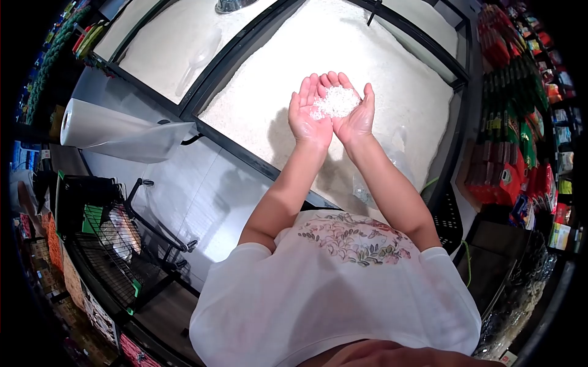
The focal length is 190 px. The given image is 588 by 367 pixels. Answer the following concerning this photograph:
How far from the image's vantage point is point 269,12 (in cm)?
44.5

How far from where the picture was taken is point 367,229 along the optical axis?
25.7 centimetres

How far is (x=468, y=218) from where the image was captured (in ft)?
4.262

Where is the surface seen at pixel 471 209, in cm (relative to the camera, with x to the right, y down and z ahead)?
(171.5, 30.6, 128.4)

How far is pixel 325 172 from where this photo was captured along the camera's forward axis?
0.564 metres

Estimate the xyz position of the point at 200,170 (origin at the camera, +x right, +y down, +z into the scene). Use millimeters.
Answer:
(-733, -64, 1258)

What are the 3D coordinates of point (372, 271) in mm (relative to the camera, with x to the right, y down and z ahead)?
(88, 112, 196)

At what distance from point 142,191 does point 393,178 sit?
70.38 inches

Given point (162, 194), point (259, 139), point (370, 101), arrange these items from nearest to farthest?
point (370, 101), point (259, 139), point (162, 194)

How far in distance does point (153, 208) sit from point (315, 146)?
1.584m

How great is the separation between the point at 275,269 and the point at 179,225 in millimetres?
1417

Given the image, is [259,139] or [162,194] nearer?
[259,139]

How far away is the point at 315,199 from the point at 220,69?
45.7 centimetres

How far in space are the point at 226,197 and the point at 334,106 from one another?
1.133 m

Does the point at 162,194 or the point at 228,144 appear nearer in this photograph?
the point at 228,144

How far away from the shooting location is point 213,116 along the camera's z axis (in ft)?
1.687

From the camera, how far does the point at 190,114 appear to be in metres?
0.447

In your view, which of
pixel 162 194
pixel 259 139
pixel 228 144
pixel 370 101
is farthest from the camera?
pixel 162 194

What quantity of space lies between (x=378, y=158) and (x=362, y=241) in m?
0.142

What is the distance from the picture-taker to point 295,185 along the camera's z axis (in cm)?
31.7

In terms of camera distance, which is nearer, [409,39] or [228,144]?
[228,144]

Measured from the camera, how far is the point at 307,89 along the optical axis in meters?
0.306

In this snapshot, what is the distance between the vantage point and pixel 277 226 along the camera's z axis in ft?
1.077
